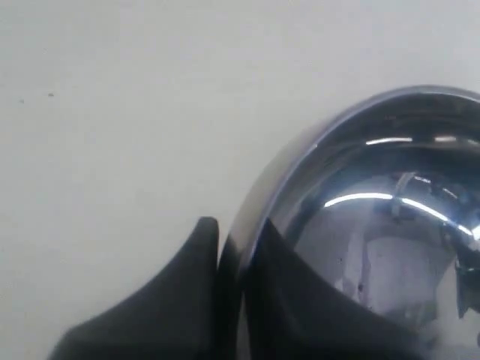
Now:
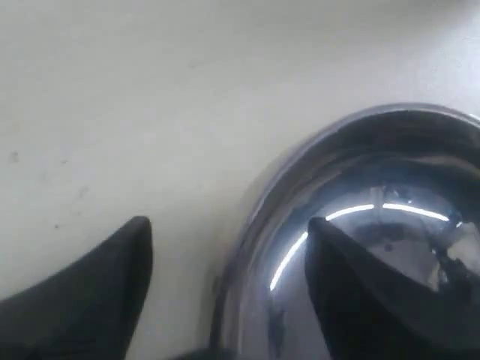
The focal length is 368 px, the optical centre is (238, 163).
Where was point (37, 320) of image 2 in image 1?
on the gripper
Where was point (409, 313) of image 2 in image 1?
on the gripper
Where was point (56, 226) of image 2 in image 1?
out of view
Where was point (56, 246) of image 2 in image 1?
out of view
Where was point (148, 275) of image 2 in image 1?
on the gripper
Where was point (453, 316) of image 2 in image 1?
on the gripper
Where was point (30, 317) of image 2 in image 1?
on the gripper
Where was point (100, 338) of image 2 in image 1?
on the gripper
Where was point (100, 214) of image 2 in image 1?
out of view
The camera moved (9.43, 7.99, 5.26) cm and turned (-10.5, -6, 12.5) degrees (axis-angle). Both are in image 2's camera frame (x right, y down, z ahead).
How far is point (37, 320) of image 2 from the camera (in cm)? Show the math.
Match in image 1: it moves with the camera, so can't triangulate
Depth ≈ 6.2 cm
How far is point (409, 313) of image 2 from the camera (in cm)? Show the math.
Match in image 1: it moves with the camera, so can't triangulate
Depth ≈ 6.5 cm
